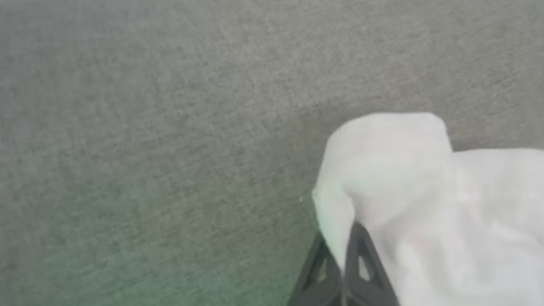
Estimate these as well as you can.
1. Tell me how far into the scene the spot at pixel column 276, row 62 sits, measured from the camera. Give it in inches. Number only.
5.4
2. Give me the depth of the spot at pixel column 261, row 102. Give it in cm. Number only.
13.1
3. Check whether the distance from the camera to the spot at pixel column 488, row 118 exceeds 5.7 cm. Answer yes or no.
yes
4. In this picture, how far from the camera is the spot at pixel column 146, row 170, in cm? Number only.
11.9
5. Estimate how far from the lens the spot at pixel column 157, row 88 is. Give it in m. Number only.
0.129
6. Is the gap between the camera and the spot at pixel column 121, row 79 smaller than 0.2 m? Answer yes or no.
yes
